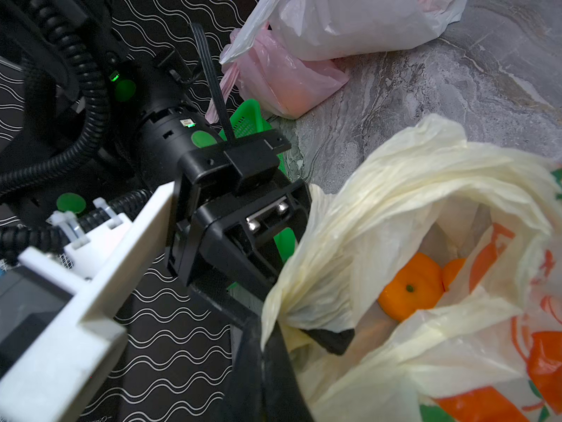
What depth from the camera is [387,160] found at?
0.112 m

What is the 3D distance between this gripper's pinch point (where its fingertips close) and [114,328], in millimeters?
56

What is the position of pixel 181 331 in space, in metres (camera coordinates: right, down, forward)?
(-0.229, 0.255, 0.536)

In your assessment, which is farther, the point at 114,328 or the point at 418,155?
the point at 418,155

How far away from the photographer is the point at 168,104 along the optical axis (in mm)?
137

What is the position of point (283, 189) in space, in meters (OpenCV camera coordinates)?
(0.001, -0.010, 0.119)

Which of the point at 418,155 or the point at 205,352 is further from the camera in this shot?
the point at 205,352

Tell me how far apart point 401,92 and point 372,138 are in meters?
0.072

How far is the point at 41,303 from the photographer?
7.2 centimetres

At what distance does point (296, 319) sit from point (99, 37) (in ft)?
0.525

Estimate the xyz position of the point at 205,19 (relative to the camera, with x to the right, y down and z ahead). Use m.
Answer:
(-0.185, -0.435, 0.542)

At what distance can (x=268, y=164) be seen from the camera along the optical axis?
0.376ft

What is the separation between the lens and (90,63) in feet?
0.357

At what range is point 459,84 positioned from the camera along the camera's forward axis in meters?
0.307

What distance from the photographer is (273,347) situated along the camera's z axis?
7.7cm

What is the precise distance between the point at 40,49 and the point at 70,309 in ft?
0.376

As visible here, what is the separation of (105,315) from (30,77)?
12.4cm

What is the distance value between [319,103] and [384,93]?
134mm

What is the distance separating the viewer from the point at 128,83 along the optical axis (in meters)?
0.136

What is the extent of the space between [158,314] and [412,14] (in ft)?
2.184

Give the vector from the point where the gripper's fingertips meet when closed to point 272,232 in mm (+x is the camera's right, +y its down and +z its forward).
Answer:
(2, -37, 13)

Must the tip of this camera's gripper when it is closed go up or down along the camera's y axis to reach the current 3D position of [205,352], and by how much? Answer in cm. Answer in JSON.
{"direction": "down", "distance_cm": 26.0}

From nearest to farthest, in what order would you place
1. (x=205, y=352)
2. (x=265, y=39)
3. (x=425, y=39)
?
(x=425, y=39) → (x=265, y=39) → (x=205, y=352)

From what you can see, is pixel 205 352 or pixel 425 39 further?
pixel 205 352

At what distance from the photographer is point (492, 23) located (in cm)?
29.3

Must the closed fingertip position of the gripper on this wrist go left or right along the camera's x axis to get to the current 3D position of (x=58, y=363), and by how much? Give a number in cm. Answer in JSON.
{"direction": "left", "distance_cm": 6.1}

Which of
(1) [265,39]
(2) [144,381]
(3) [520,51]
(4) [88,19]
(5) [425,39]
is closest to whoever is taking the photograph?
(4) [88,19]
